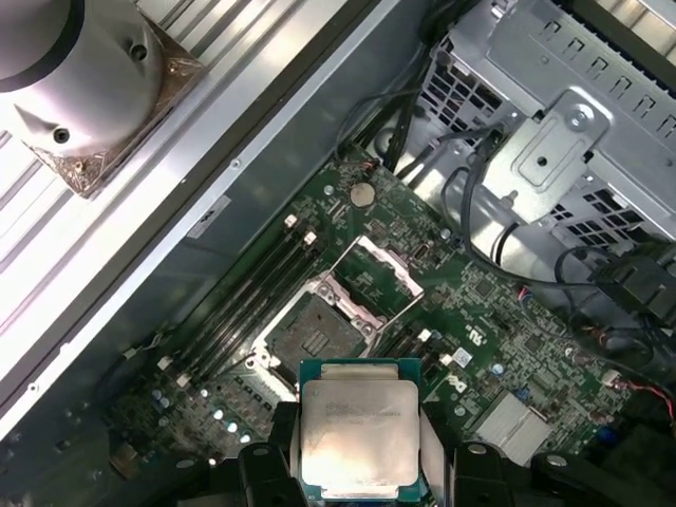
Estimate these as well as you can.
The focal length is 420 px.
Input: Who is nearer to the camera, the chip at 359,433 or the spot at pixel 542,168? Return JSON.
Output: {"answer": "chip at 359,433"}
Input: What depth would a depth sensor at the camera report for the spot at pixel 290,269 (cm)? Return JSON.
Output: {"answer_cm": 33.7}
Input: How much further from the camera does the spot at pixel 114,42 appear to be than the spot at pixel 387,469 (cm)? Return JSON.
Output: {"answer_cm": 16.7}
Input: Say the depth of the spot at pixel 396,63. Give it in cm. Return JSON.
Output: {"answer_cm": 31.3}
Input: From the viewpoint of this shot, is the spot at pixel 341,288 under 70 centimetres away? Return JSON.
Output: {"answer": true}
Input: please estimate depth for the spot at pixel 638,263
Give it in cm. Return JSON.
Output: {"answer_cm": 26.0}
